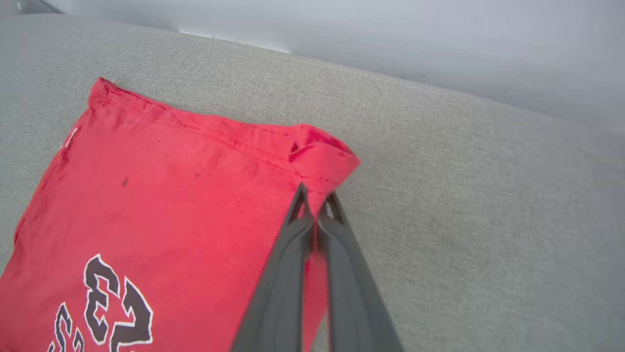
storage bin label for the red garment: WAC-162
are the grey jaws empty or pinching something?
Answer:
pinching some fabric
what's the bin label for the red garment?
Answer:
WAC-162
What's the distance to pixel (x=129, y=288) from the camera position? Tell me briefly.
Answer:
About 21.1 cm from the camera.
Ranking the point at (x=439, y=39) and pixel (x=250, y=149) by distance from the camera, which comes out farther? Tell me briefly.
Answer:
It would be the point at (x=439, y=39).
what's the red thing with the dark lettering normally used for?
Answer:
it looks like a piece of clothing, so it's normally worn on the body.
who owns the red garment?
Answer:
i can't tell who owns it from the photo.
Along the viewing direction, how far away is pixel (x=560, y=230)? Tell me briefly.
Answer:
I'd estimate 20.0 cm.
